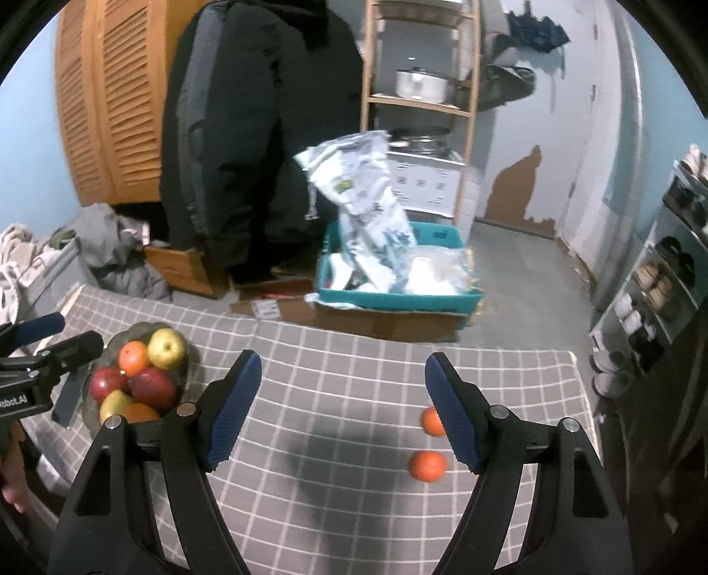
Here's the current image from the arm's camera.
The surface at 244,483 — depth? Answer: 25.4 centimeters
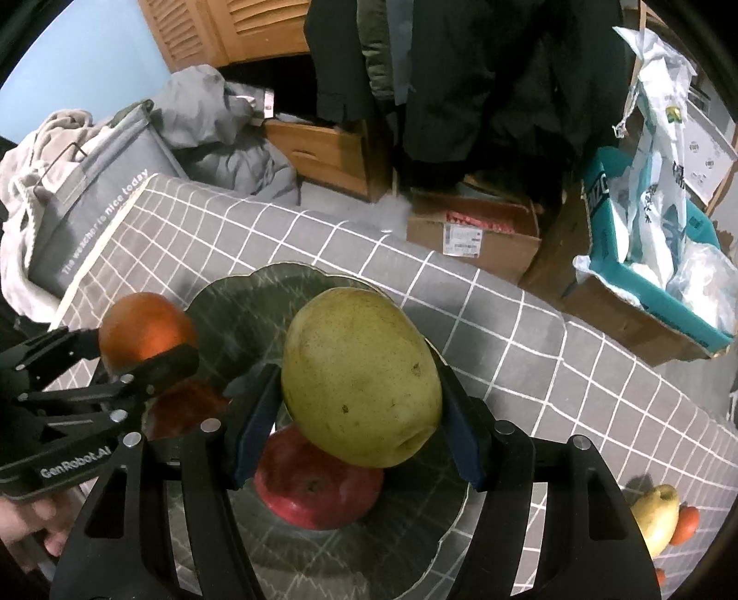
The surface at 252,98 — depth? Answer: 56.0 centimeters
